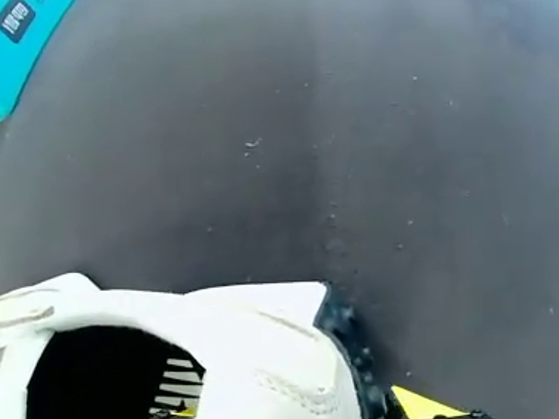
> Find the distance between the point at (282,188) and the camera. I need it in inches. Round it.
7 inches
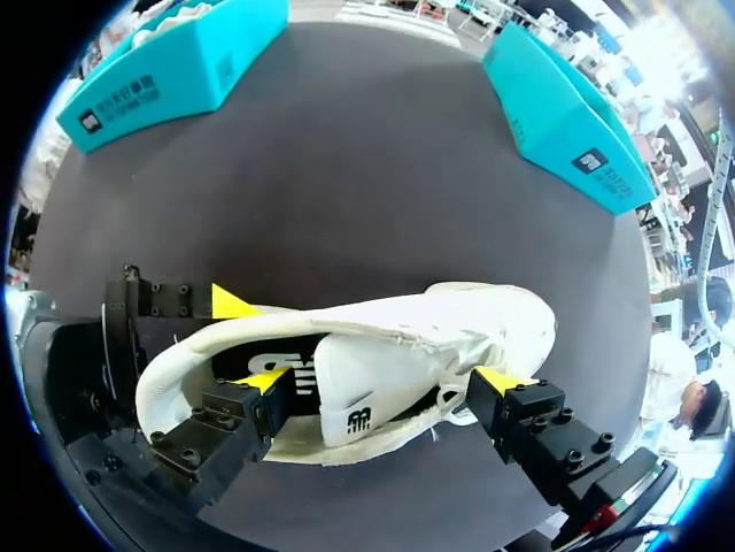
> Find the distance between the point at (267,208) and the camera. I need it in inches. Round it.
7 inches
